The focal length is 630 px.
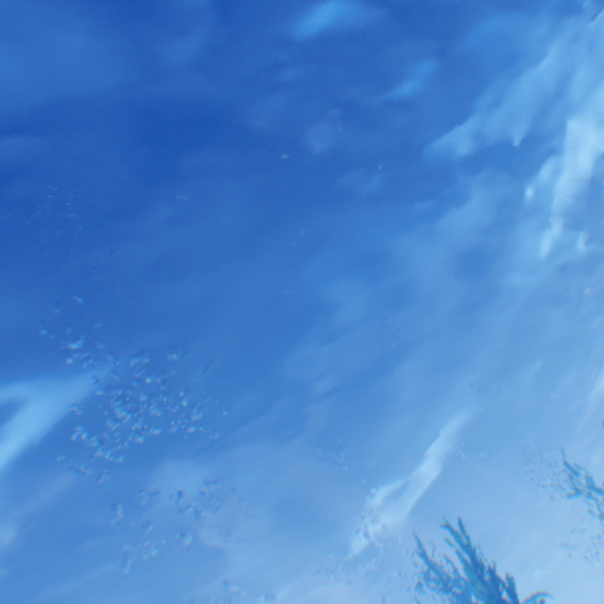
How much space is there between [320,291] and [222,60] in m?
5.60

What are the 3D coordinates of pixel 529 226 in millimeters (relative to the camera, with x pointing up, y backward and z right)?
(1916, -15410, 5842)

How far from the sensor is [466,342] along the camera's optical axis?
17502mm

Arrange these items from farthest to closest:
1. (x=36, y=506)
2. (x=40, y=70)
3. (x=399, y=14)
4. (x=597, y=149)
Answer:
(x=597, y=149)
(x=36, y=506)
(x=399, y=14)
(x=40, y=70)

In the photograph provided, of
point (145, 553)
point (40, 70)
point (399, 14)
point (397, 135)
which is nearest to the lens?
point (40, 70)

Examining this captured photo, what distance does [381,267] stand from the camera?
1367 centimetres

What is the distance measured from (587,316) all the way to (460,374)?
5.55 m

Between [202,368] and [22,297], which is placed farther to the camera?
[202,368]

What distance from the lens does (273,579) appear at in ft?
67.0

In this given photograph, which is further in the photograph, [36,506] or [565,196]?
[565,196]

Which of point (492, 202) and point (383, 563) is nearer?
point (492, 202)

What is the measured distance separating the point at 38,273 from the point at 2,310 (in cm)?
74

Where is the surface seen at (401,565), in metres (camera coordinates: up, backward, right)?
(-9.43, -25.30, 3.92)

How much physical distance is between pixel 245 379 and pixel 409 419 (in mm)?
6499

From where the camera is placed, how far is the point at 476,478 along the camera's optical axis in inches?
947

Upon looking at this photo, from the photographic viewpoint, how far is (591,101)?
43.8 ft

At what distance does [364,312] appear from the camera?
14411mm

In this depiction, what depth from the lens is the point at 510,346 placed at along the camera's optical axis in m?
19.0

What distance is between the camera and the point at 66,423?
40.6 feet

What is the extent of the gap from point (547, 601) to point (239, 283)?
135ft

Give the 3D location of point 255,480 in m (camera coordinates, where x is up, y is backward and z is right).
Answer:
(-4.06, -16.59, -0.92)

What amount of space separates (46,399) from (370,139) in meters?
6.92

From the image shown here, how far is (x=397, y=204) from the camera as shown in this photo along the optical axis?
1260cm
